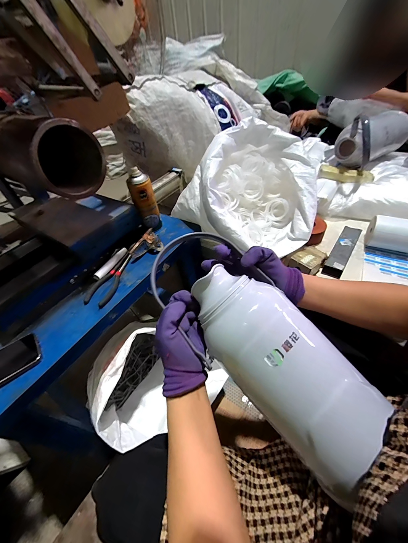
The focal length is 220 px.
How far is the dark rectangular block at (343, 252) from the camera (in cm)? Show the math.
Edge pixels: (353, 227), (328, 276)
True span ≈ 15.4 cm
Span in the image = √((353 - 328)² + (276 - 227)²) = 55 px
Depth = focal length · true span / span in the image = 220 · 15.4 / 55 = 61.6 cm
